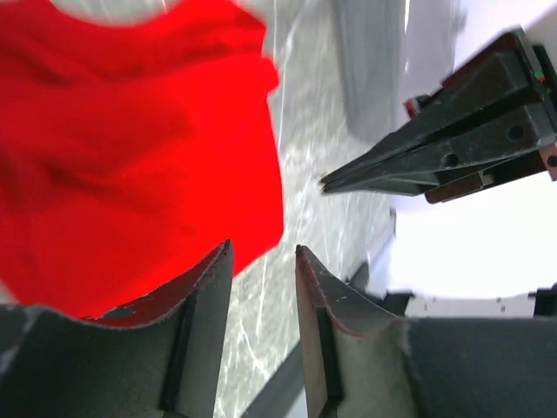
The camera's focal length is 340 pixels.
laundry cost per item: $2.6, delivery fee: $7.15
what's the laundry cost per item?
the laundry cost is $2.6 per item.

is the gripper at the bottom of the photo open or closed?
partly open

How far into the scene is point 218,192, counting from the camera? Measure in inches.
11.4

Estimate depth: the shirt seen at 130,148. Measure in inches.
8.4

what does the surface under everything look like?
it's a pale grey surface with a marbled, veiny look.

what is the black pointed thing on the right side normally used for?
gripping and picking things up

